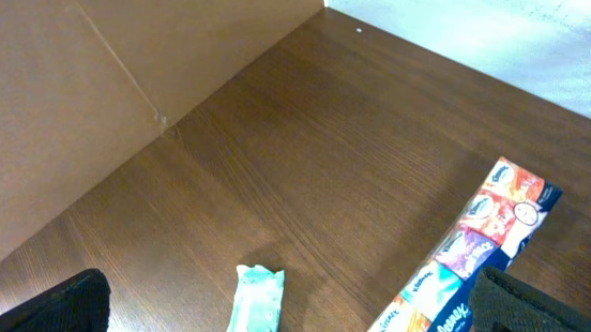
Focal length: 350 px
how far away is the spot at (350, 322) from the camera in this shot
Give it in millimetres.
approximately 400 mm
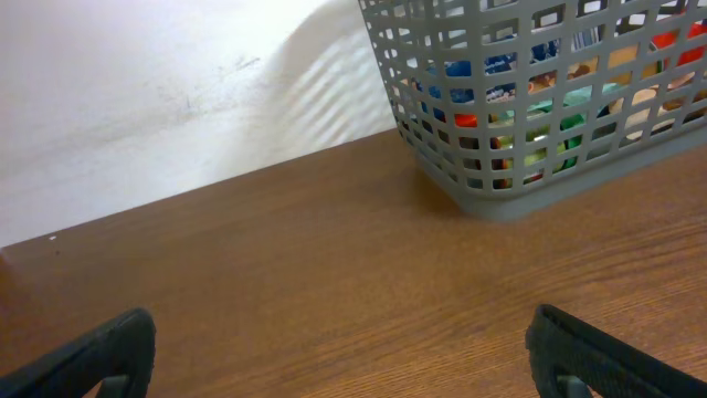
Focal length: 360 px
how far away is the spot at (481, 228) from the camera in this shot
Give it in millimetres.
approximately 368 mm
